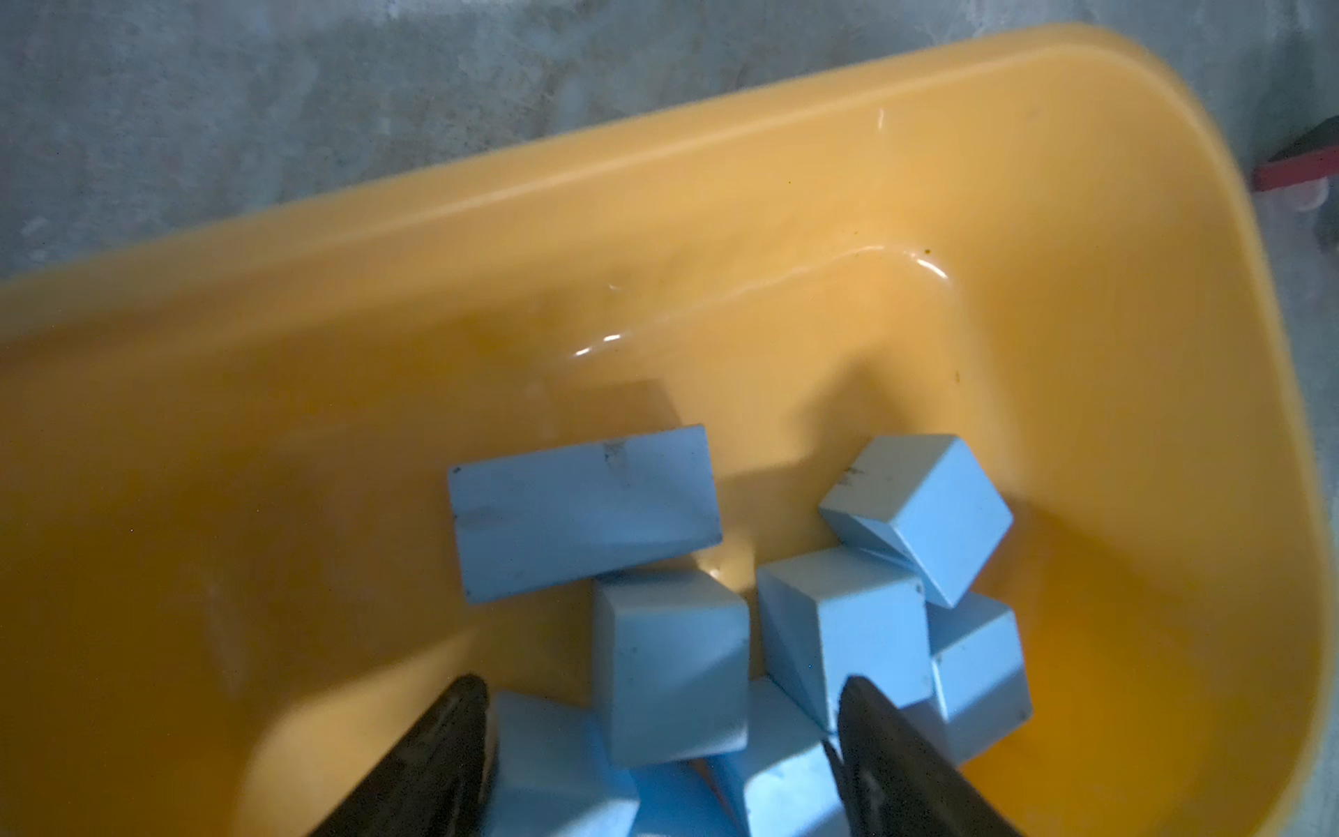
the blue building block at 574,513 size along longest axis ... 59 millimetres
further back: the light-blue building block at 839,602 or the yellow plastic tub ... The yellow plastic tub
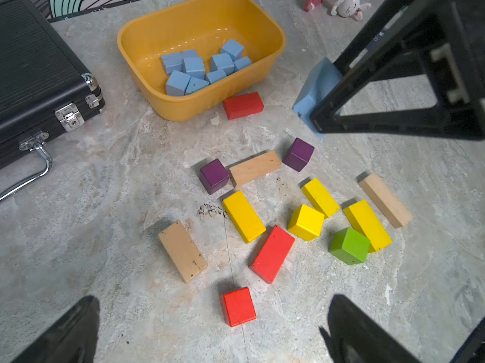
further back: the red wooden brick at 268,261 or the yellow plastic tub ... The yellow plastic tub
